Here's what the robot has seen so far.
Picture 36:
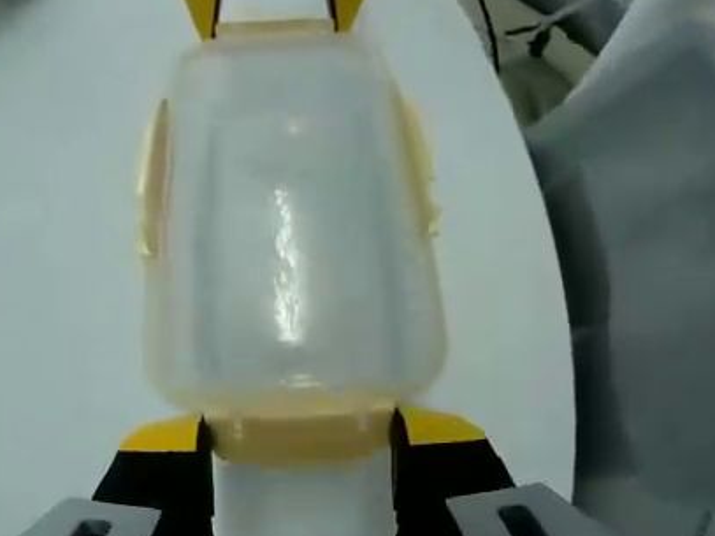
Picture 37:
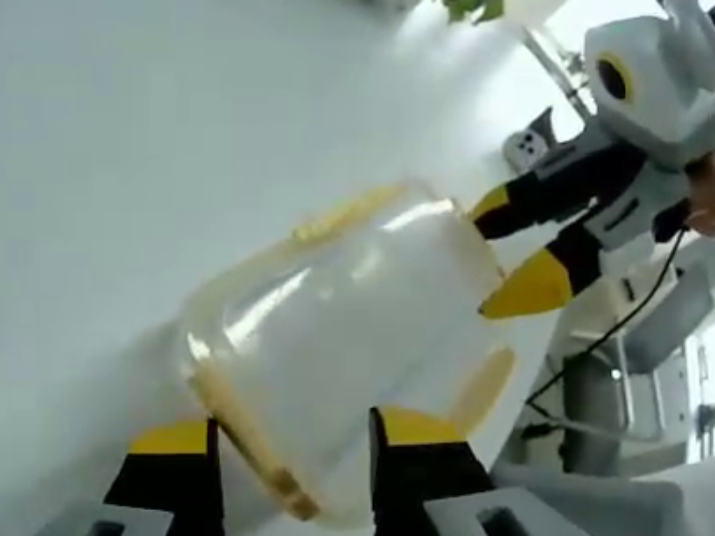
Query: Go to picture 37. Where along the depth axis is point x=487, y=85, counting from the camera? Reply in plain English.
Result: The range from the camera to point x=487, y=85 is 62.9 cm.
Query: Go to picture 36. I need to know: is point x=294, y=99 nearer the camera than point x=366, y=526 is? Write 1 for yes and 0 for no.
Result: 0
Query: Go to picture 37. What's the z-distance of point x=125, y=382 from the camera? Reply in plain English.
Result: The camera sees point x=125, y=382 at a depth of 14.2 cm.
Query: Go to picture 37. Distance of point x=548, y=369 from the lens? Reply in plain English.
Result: In camera coordinates, point x=548, y=369 has a depth of 177.8 cm.
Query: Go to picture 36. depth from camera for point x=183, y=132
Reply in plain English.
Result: From the lens, point x=183, y=132 is about 20.8 cm away.
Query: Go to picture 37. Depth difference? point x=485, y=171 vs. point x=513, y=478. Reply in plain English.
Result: Relative to the camera, point x=485, y=171 is deeper than point x=513, y=478 by 18.4 cm.
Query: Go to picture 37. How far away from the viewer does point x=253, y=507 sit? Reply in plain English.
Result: The estimated depth of point x=253, y=507 from the camera is 15.5 cm.
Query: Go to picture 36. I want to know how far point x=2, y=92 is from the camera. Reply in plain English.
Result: The distance between the lens and point x=2, y=92 is 20.4 cm.
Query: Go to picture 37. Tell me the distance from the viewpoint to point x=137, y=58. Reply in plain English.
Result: Point x=137, y=58 appears at a camera distance of 20.4 cm.
